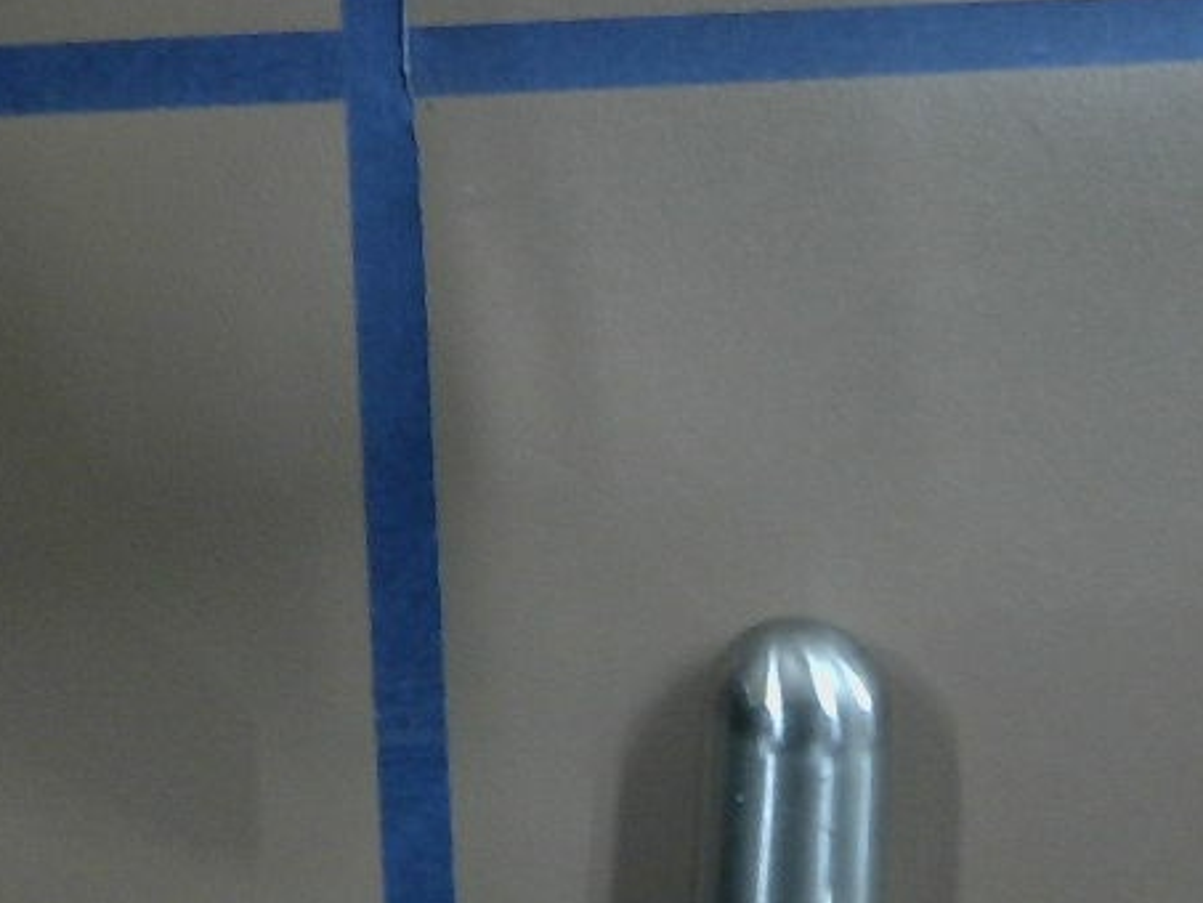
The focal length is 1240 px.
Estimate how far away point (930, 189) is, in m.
0.173
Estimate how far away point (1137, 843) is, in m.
0.172
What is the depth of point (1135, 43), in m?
0.174
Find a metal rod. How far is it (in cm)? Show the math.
Position in the image: (800, 694)
Endpoints: (719, 771), (879, 776)
Size in pixels = √((879 - 719)² + (776 - 771)²) = 160 px
Actual size ≈ 2.0 cm
Depth = focal length · actual size / size in pixels = 1240 · 2.0 / 160 = 15.5 cm
